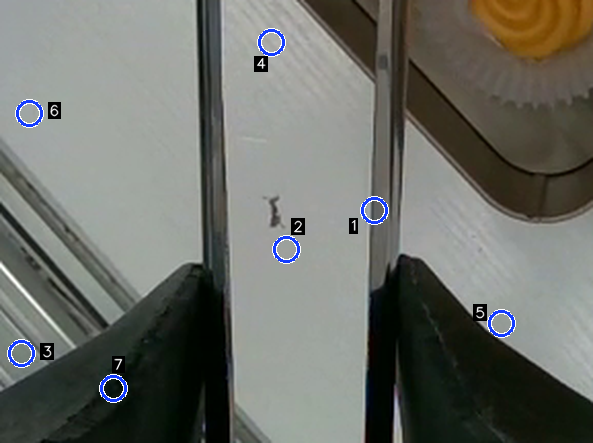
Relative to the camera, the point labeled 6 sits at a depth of 33cm.
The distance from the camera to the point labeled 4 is 28cm.
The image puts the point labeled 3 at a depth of 36cm.
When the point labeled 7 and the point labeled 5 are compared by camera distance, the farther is the point labeled 5.
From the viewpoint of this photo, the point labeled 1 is 28cm away.
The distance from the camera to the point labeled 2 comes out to 31cm.
